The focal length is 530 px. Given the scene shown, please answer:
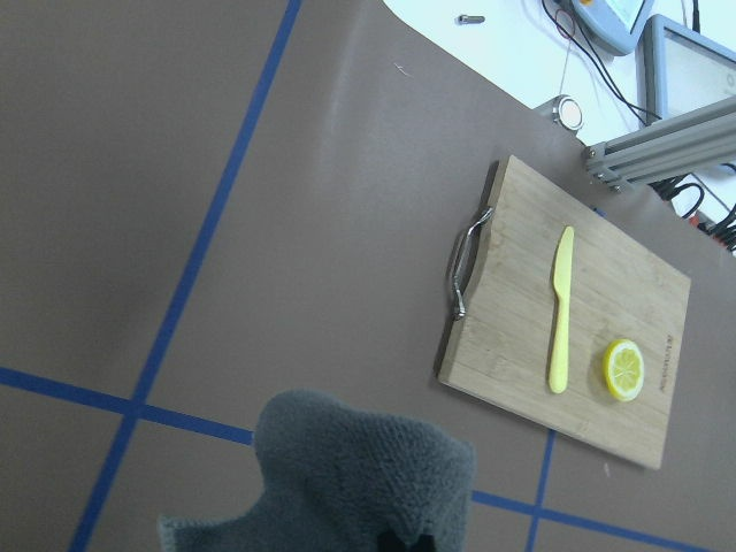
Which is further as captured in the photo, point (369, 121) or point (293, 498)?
point (369, 121)

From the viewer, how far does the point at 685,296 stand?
0.667m

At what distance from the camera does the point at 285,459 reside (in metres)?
0.168

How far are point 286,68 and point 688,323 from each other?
0.588 metres

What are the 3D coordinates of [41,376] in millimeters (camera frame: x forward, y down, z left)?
(339, 62, 207)

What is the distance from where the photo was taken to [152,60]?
390 millimetres

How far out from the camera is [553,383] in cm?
53.0

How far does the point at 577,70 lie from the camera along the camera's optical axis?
787 mm

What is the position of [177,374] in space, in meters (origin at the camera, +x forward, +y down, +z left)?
(0.379, 0.067, 0.135)

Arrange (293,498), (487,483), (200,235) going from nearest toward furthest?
(293,498)
(200,235)
(487,483)

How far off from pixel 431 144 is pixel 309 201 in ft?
0.468

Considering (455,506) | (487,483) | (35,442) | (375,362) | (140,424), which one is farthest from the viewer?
(487,483)

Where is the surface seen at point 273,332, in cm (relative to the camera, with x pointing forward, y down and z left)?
(41.6, 4.2, 7.4)

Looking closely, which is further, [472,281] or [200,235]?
[472,281]

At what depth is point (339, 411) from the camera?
0.164 meters

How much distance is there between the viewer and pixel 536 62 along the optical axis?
74.7cm

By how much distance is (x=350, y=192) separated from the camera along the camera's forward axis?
46.1cm

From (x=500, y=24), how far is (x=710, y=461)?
0.637m

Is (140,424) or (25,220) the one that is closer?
(25,220)

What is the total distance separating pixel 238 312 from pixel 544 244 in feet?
1.048

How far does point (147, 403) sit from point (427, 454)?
0.927 feet

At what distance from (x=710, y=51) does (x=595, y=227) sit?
58.5 centimetres

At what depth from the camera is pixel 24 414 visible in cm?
33.3
